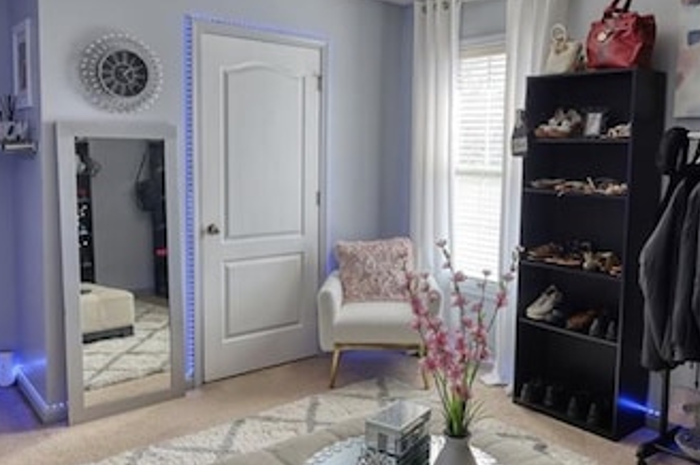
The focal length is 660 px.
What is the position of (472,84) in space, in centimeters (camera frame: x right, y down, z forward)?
(79, -95, 414)

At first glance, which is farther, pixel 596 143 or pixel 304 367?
pixel 304 367

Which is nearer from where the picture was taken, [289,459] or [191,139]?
[289,459]

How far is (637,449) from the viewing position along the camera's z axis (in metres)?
3.11

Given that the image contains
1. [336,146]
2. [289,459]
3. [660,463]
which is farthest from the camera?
[336,146]

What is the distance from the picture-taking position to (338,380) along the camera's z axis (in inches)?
160

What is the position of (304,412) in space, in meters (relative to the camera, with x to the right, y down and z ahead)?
(-0.24, 0.96, 3.60)

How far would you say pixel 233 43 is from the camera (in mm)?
3920

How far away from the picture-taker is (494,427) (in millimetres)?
3353

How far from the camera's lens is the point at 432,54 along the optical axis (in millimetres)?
4264

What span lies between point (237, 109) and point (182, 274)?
102 centimetres

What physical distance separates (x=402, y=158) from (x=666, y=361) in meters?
2.43

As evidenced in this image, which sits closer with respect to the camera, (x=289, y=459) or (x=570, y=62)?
(x=289, y=459)

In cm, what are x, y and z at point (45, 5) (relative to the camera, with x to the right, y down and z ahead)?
(-145, -109, 326)

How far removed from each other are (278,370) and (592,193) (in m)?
2.24

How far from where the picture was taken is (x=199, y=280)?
13.1 ft

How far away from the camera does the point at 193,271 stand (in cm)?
395

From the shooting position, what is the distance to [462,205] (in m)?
4.30

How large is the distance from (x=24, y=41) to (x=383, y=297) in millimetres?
2440

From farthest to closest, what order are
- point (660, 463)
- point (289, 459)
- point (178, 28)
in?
point (178, 28) → point (660, 463) → point (289, 459)

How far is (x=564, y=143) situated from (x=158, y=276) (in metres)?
2.35

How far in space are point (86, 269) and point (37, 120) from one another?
2.57 ft

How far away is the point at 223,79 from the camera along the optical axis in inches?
154
